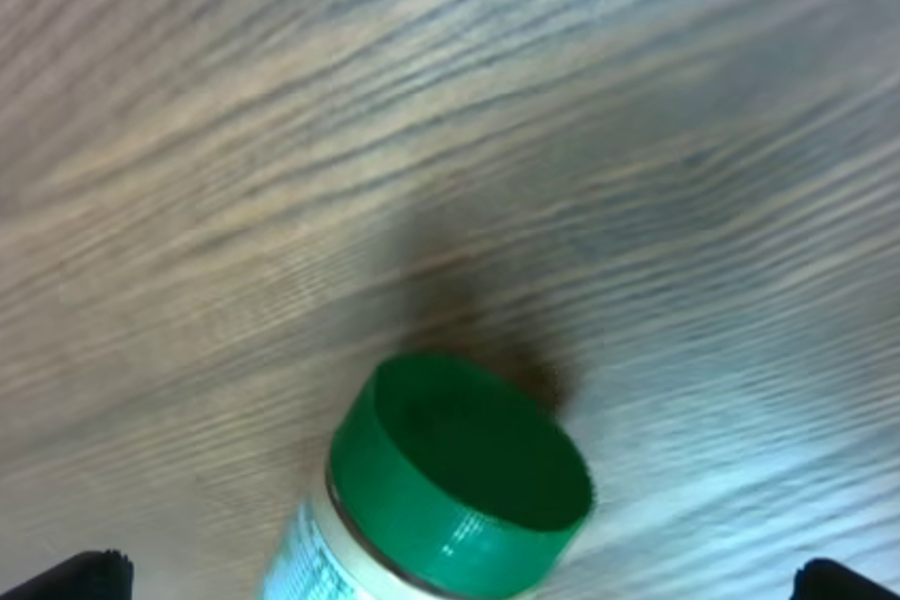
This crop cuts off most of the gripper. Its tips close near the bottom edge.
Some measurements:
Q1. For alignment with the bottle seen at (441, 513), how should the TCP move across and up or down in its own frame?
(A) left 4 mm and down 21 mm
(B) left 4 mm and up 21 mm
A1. A

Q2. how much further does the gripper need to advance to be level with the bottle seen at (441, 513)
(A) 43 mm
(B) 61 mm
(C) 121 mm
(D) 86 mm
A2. A

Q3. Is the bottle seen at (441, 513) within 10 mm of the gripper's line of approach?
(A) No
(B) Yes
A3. A

